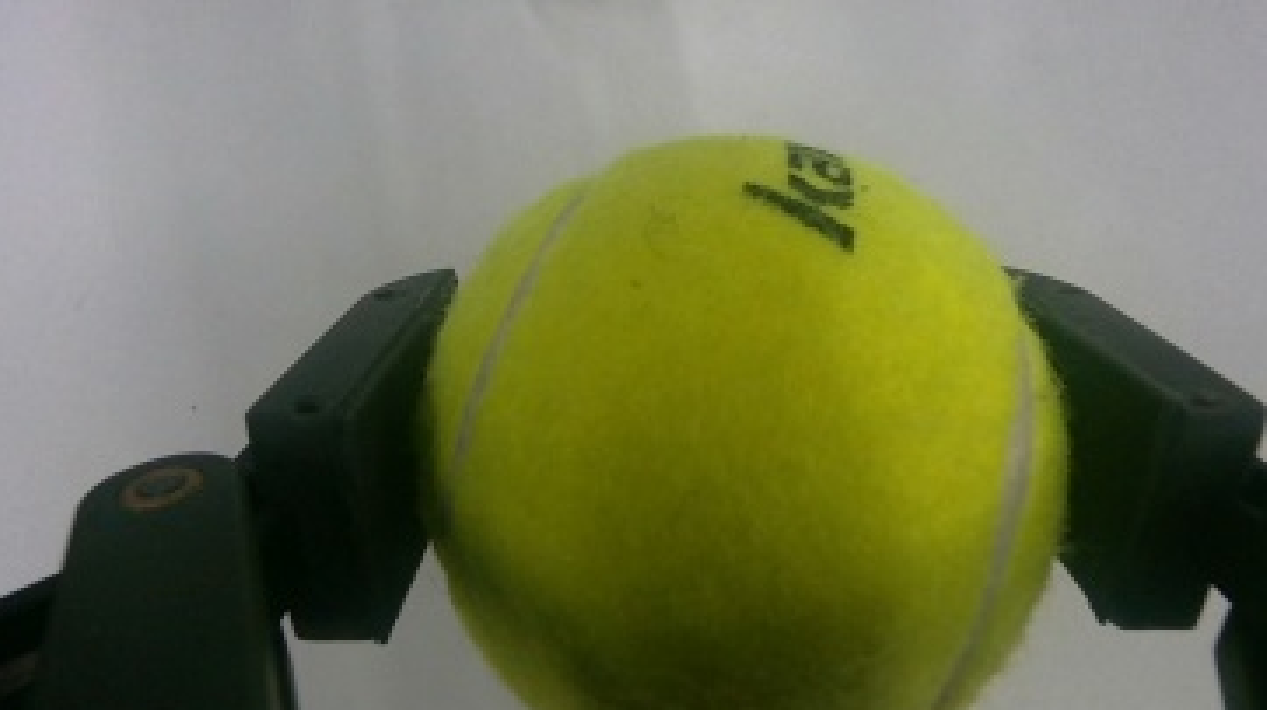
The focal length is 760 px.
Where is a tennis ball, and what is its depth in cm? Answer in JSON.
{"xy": [743, 487], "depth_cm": 6.2}
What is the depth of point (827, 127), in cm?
14.2
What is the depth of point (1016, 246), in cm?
14.1
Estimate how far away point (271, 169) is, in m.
0.143
